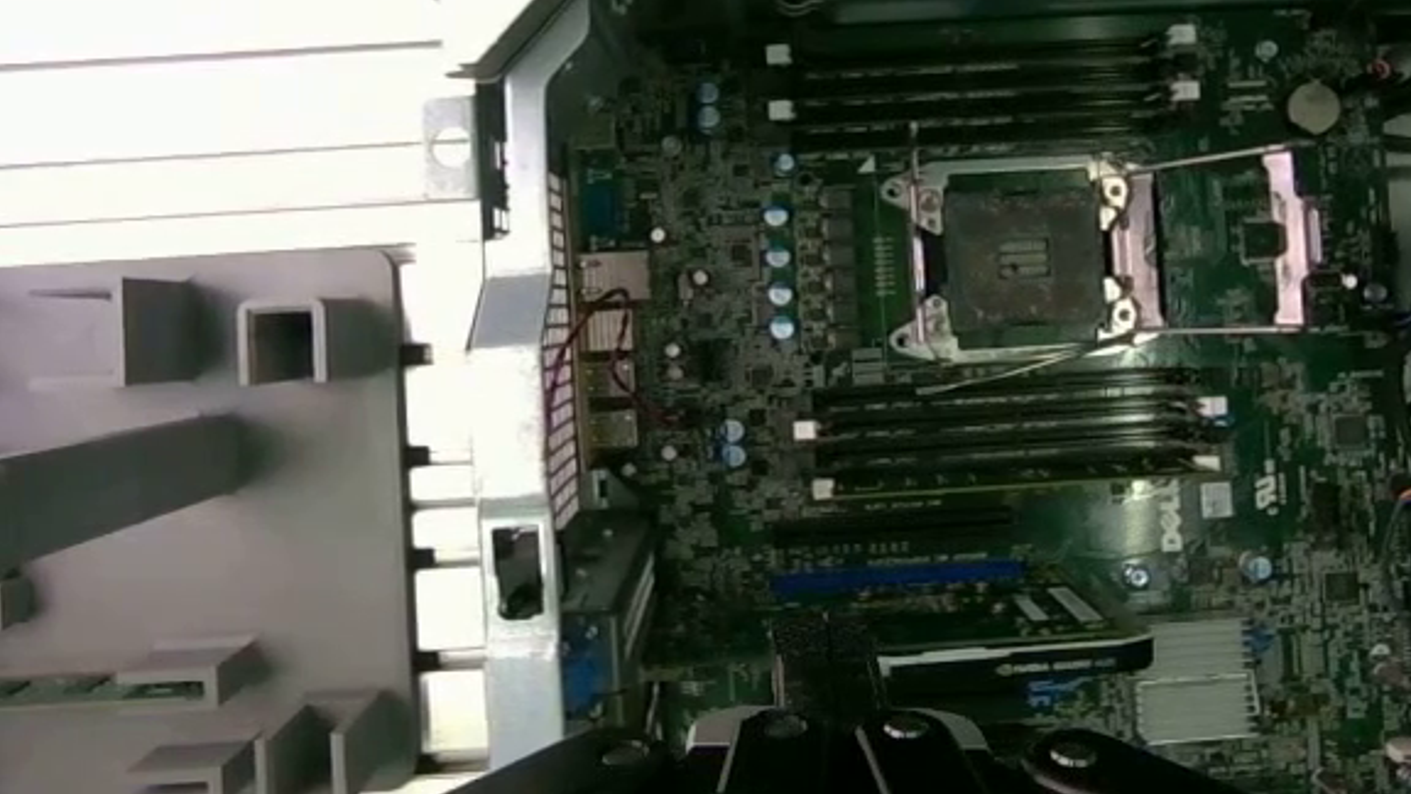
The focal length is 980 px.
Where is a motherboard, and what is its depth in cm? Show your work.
Location: (978, 336)
Opposite edges: (977, 28), (996, 723)
Span in pixels = sqrt((996 - 977)^2 + (723 - 28)^2) = 695 px
True span: about 25.8 cm
Distance from the camera = focal length * true span / span in pixels = 980 * 25.8 / 695 = 36.4 cm
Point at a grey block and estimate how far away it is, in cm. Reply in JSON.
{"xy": [184, 778], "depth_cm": 34.2}
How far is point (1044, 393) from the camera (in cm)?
36.0
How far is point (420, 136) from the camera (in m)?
0.381
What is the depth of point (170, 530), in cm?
36.9
